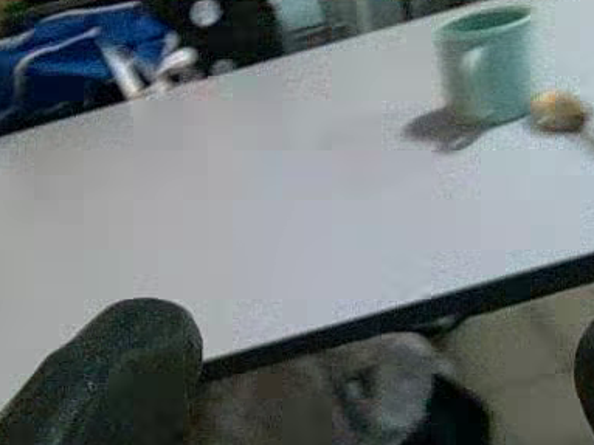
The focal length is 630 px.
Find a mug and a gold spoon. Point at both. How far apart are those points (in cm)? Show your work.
Mug: pixel (484, 48), depth ≈ 47.6 cm
Gold spoon: pixel (557, 110), depth ≈ 48.1 cm
Difference across the image ≈ 7.4 cm
Depth difference = 48.1 - 47.6 = 0.5 cm
Total distance = sqrt(difference across the image^2 + depth difference^2) = sqrt(7.4^2 + 0.5^2) = 7.4 cm
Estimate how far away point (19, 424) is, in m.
0.064
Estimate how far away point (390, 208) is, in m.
0.435
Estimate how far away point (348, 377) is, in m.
0.934
